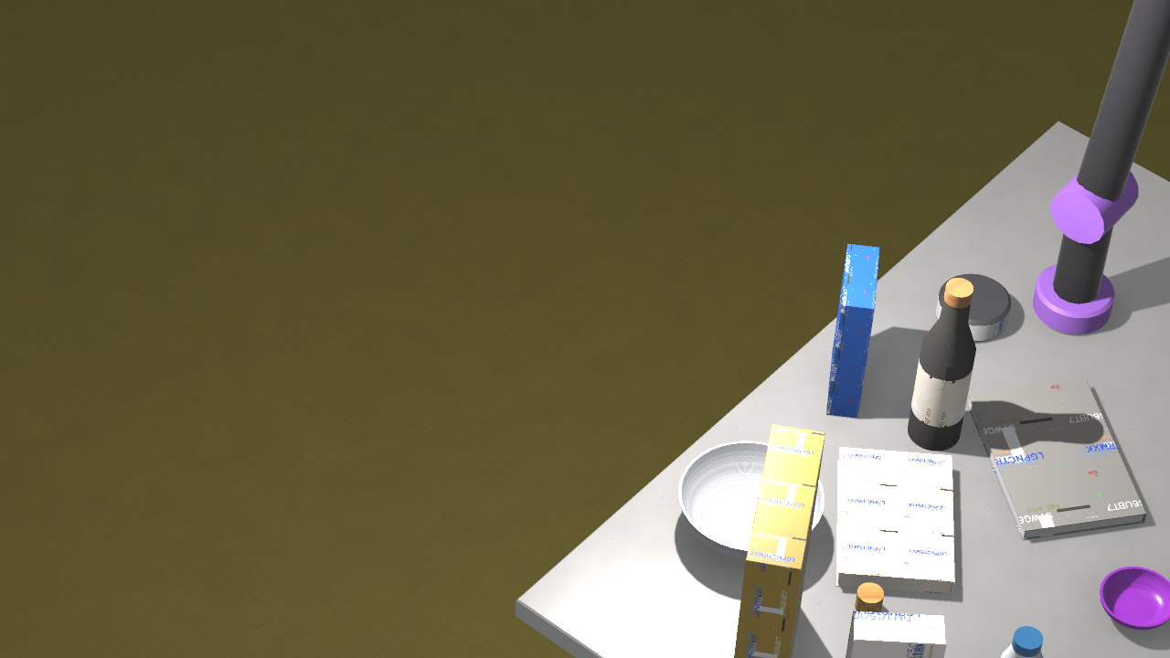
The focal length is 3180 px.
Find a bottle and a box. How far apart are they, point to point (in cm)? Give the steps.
Bottle: pixel (944, 373), depth: about 349.3 cm
Box: pixel (779, 544), depth: about 311.0 cm
Gap across the image: about 26.1 cm
Depth gap = 349.3 - 311.0 = 38.3 cm
Distance = sqrt(gap across the image^2 + depth gap^2) = sqrt(26.1^2 + 38.3^2) = 46.3 cm
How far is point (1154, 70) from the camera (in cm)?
343.8
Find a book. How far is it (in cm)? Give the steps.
Pixel: (895, 521)
Edge pixels: (837, 520), (953, 521)
Size in the image = sqrt((953 - 837)^2 + (521 - 520)^2) = 116 px
Physical size: about 12.7 cm
Distance = focal length * physical size / size in the image = 3180 * 12.7 / 116 = 348.2 cm
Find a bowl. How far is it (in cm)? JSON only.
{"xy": [1136, 598], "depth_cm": 344.0}
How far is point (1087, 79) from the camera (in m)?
5.249
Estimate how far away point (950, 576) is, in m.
3.425
